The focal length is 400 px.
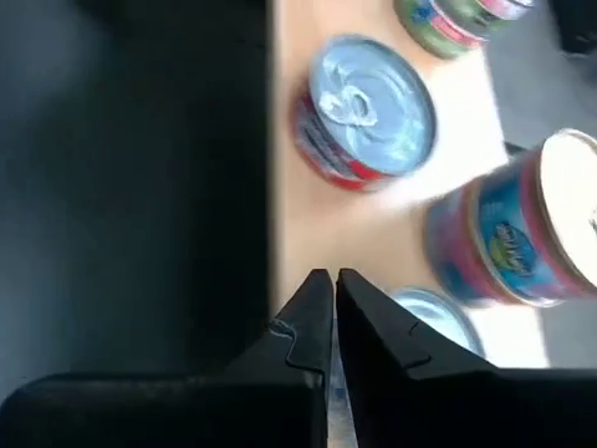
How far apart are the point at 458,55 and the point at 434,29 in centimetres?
3.5

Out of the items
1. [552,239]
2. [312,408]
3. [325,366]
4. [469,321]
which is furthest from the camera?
[469,321]

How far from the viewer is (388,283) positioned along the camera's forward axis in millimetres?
231

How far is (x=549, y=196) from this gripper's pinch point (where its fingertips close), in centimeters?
12.9

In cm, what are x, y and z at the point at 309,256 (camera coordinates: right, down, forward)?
(0.6, 1.7, 21.3)

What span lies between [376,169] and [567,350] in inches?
79.68

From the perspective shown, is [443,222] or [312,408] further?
[443,222]

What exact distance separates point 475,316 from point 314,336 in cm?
22.0

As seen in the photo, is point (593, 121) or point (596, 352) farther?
point (593, 121)

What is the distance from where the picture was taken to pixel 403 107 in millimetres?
231

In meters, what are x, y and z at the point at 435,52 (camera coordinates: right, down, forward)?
(0.106, -0.131, 0.306)

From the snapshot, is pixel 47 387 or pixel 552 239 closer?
pixel 47 387

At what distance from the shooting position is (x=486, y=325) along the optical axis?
0.846ft

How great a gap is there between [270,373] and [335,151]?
16.3 cm

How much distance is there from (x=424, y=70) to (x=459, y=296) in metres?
0.168

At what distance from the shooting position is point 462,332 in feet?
0.666

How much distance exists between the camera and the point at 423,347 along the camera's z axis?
0.065 m

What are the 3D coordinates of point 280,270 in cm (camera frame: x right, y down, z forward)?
(-0.9, 2.3, 20.6)

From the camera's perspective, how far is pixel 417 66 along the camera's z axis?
297 millimetres

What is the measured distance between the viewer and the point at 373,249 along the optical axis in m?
0.233

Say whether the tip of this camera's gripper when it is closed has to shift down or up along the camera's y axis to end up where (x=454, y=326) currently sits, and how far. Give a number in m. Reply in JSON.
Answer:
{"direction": "down", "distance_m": 0.034}

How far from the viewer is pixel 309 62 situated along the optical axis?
0.250m

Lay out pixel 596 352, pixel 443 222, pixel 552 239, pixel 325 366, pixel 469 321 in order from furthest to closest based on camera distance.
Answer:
pixel 596 352 > pixel 443 222 > pixel 469 321 > pixel 552 239 > pixel 325 366

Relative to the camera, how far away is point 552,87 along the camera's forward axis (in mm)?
2361

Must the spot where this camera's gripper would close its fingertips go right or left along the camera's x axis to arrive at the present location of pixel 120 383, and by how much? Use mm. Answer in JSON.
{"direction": "left", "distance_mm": 27}

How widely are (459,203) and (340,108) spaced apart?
0.088 metres

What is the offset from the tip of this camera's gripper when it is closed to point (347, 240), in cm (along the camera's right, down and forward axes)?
(1.6, -0.8, 11.7)
